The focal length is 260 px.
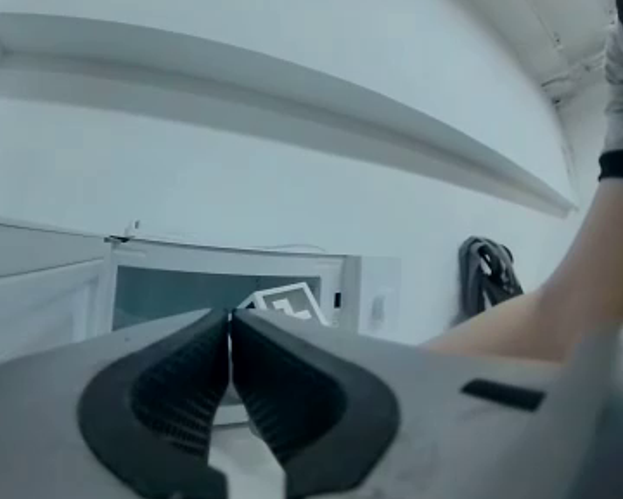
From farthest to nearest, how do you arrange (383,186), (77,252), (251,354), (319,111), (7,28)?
(383,186), (319,111), (7,28), (77,252), (251,354)

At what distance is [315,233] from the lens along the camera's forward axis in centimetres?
75.8

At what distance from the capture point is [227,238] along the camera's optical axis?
617 mm

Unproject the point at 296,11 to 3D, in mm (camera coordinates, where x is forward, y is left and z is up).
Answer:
(557, -8, 661)

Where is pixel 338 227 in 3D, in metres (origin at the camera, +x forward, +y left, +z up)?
(0.802, -0.080, 0.062)

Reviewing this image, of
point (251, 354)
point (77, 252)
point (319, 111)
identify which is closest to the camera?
point (251, 354)

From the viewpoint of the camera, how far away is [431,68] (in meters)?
0.91

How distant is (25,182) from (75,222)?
162 mm

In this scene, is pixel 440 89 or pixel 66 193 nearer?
pixel 66 193

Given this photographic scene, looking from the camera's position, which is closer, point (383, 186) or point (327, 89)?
point (327, 89)

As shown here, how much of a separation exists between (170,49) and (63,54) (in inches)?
12.45

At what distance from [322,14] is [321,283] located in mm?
773

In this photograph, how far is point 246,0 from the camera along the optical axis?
470mm

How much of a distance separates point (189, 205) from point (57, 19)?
552mm

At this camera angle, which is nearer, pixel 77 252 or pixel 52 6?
pixel 77 252

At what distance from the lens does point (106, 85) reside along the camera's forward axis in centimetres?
42.1

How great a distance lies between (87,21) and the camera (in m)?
0.27

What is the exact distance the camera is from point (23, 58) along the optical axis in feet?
0.89

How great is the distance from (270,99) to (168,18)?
373mm

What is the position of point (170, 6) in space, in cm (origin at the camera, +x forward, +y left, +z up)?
(36.2, 28.6, 54.8)

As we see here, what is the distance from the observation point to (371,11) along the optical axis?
2.457 ft

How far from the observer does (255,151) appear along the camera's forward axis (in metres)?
0.65

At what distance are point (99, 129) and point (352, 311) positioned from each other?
0.65m
